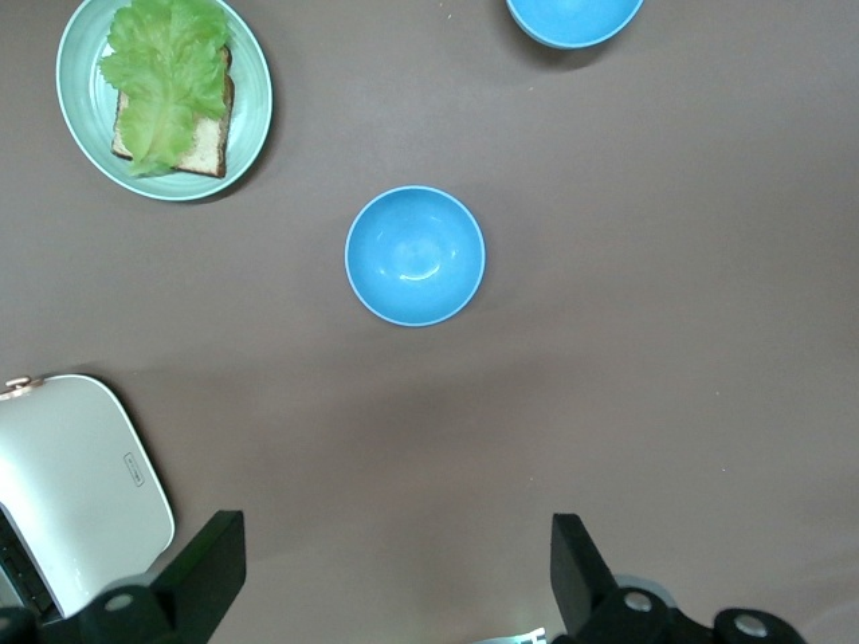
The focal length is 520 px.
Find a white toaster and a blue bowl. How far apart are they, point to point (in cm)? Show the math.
White toaster: at (81, 485), depth ~ 48.5 cm
Blue bowl: at (416, 255), depth ~ 54.3 cm
Gap across the image ~ 38.6 cm
Depth gap = 54.3 - 48.5 = 5.8 cm
Distance = sqrt(gap across the image**2 + depth gap**2) = sqrt(38.6**2 + 5.8**2) = 39.0 cm
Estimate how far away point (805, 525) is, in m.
0.64
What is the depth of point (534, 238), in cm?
55.4
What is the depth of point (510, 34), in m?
0.51
